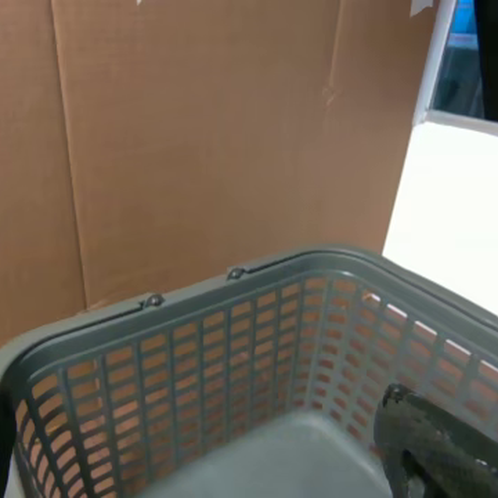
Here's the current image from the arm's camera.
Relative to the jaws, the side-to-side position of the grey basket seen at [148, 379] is 4.4 cm left.
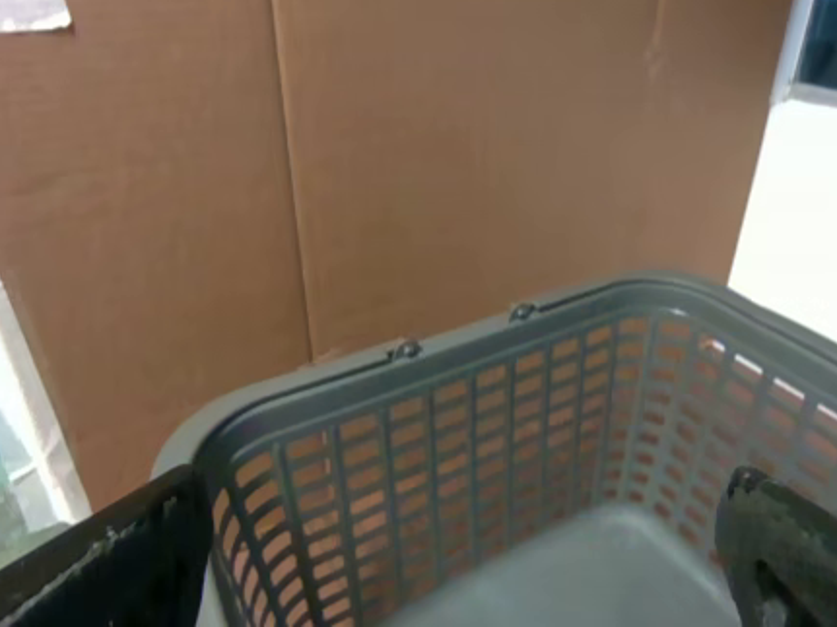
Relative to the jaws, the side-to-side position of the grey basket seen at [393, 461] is 4.6 cm left.
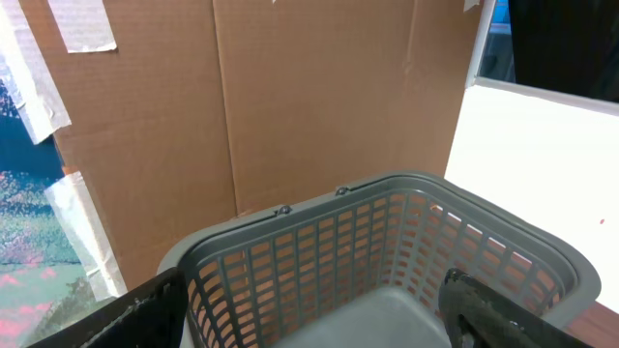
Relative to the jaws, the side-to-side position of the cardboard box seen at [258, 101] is 8.1 cm left.
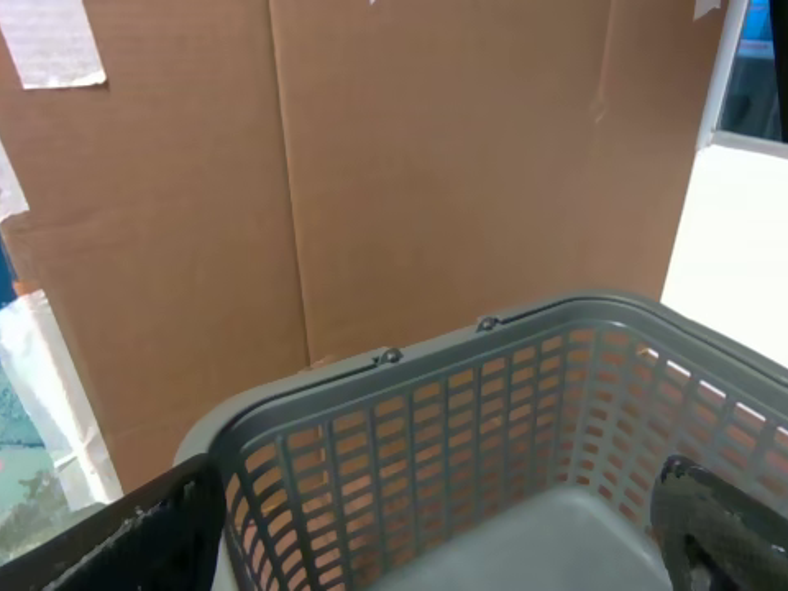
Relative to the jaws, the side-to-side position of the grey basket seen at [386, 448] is 4.1 cm left.
